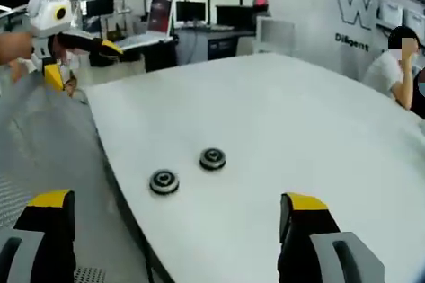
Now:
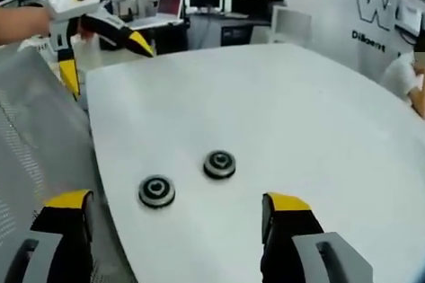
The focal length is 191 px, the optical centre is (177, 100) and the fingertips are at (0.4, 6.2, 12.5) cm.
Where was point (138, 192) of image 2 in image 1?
[149, 183]
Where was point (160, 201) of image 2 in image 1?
[167, 188]
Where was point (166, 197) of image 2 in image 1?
[172, 185]
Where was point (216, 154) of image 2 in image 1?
[209, 150]
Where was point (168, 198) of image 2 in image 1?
[173, 186]
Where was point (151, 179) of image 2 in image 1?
[159, 172]
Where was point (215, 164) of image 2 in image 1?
[209, 158]
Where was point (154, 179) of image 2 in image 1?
[161, 172]
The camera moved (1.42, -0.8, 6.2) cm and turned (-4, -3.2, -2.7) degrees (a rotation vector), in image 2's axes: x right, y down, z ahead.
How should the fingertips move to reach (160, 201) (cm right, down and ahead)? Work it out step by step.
In image 1: (167, 188)
Lens distortion: too large to triangulate
Depth by eye ≈ 18.7 cm
Right of the camera ≈ -1.9 cm
Down from the camera ≈ 11.1 cm
Offset = (right, down, depth) − fingertips = (-1.9, 11.1, 18.7) − (0.4, 6.2, 12.5) = (-2.3, 4.9, 6.2) cm
Would the fingertips close on that exact spot? no
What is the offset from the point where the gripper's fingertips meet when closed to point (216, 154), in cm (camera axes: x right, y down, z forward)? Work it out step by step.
In image 1: (209, 150)
Lens distortion: small
With the camera's turn undone = (209, 150) rotated by (4, 3.2, 2.7) degrees = (217, 138)
Parallax in y = 138 − 154 = -16 px
Pixels from centre = 138 − 100 = 38 px
Depth = (focal length × move down − pixels from centre × move ahead) / parallax = (191 × (-0.8) − 38 × 6.2) / (-16) = (-152.8 − 235.6) / (-16) = -388.4 / (-16) = 24.3 cm
Right of the camera ≈ 5.1 cm
Down from the camera ≈ 7.1 cm
Offset = (right, down, depth) − fingertips = (5.1, 7.1, 24.3) − (0.4, 6.2, 12.5) = (4.7, 0.9, 11.8) cm
Would the fingertips close on that exact spot? no
